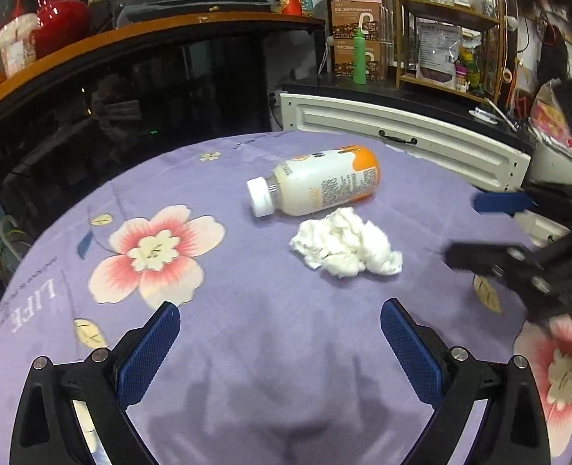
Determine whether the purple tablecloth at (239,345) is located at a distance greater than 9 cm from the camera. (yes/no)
Yes.
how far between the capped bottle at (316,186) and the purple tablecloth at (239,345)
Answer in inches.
About 6.3 in.
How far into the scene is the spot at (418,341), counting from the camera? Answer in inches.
About 2.9 in.
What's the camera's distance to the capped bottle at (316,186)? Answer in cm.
About 24.1 cm.
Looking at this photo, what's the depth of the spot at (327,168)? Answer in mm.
About 243 mm.
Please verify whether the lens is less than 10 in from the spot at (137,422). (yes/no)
Yes.
